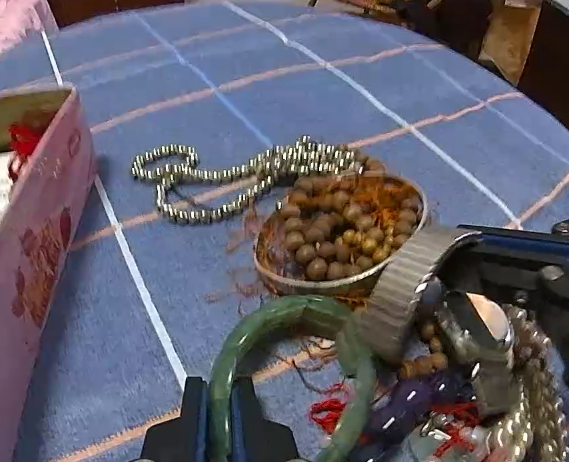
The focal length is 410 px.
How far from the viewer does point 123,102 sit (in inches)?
9.60

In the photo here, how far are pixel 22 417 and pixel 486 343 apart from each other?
0.16m

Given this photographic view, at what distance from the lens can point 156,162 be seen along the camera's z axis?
8.13 inches

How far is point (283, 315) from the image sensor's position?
0.447 feet

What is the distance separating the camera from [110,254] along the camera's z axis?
162 millimetres

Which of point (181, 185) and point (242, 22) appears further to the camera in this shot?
point (242, 22)

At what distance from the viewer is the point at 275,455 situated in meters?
0.08

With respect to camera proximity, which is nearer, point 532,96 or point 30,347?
point 30,347

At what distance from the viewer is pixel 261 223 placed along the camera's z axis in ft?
0.59

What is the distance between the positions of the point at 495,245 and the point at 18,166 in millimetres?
223

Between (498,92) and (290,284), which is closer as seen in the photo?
(290,284)

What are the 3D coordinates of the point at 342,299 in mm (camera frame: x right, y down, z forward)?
(21, 24, 143)

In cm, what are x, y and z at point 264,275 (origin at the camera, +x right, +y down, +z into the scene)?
(-0.7, 1.6, 15.2)

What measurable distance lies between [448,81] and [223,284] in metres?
0.26

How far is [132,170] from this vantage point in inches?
7.70

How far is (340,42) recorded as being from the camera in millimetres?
331

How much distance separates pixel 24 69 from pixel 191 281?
26.4 cm

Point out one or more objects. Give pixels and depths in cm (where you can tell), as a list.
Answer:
- green jade bangle (280, 321)
- metallic bead necklace (230, 178)
- blue checked cloth (277, 78): 27.6 cm
- stretch band (407, 285)
- shallow silver dish (277, 251): 15.7 cm
